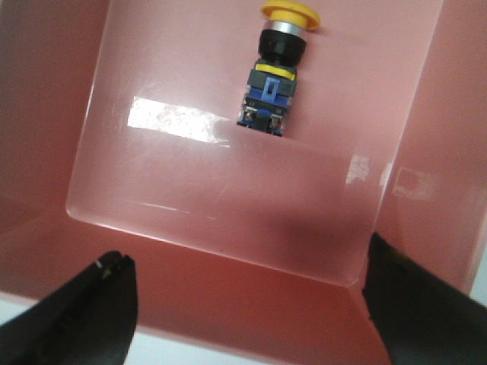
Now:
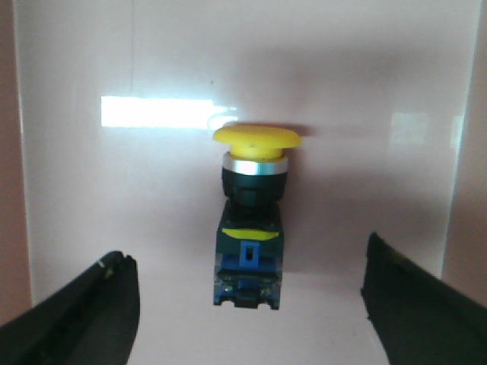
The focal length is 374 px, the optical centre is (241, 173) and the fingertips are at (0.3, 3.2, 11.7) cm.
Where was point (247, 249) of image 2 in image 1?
[270, 85]
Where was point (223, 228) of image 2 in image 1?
[256, 65]
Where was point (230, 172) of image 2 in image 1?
[269, 30]
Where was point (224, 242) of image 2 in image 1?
[255, 77]
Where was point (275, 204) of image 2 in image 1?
[294, 65]
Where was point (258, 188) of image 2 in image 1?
[287, 42]
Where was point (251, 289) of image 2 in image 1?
[264, 120]
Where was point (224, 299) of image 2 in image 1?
[244, 125]
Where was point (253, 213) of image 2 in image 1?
[279, 60]
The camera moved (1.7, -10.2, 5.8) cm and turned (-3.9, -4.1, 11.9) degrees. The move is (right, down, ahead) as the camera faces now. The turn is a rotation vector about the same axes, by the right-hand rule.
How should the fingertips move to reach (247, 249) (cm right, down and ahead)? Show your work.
Same point in image 1: (270, 85)
Lens distortion: small
Without the rotation = (270, 85) rotated by (3.9, 4.1, -11.9) degrees = (276, 50)
Shift in y = 50 - 249 = -199 px
Pixels from centre = 50 - 173 = -123 px
Depth = (focal length · move down - pixels from centre · move ahead) / shift = (374 · (-10.2) - (-123) · 5.8) / (-199) = (-3814.8 - (-713.4)) / (-199) = -3101.4 / (-199) = 15.6 cm
Right of the camera = (x - centre x) · depth / focal length = (247 - 241) · 15.6 / 374 = 0.3 cm
Down from the camera = (y - centre y) · depth / focal length = (249 - 173) · 15.6 / 374 = 3.2 cm
From the fingertips = (right, down, depth) - fingertips = (0.3, 3.2, 15.6) - (0.3, 3.2, 11.7) = (0.0, 0.0, 3.9) cm
Is that point where the fingertips would close? no
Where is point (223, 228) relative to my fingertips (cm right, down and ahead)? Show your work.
Same point in image 1: (256, 65)
Lens distortion: small
Without the rotation = (256, 65) rotated by (3.9, 4.1, -11.9) degrees = (257, 33)
Shift in y = 33 - 228 = -195 px
Pixels from centre = 33 - 173 = -140 px
Depth = (focal length · move down - pixels from centre · move ahead) / shift = (374 · (-10.2) - (-140) · 5.8) / (-195) = (-3814.8 - (-812)) / (-195) = -3002.8 / (-195) = 15.4 cm
Right of the camera = (x - centre x) · depth / focal length = (223 - 241) · 15.4 / 374 = -0.7 cm
Down from the camera = (y - centre y) · depth / focal length = (228 - 173) · 15.4 / 374 = 2.3 cm
From the fingertips = (right, down, depth) - fingertips = (-0.7, 2.3, 15.4) - (0.3, 3.2, 11.7) = (-1.0, -0.9, 3.7) cm
Is that point where the fingertips would close? no
